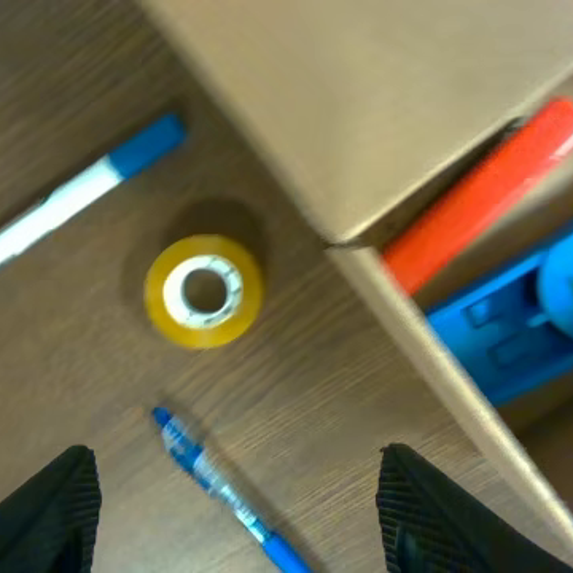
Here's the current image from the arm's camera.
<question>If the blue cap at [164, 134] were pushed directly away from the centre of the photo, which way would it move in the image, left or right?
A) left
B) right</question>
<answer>A</answer>
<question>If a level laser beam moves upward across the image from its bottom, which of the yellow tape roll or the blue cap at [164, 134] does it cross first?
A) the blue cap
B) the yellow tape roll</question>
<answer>B</answer>
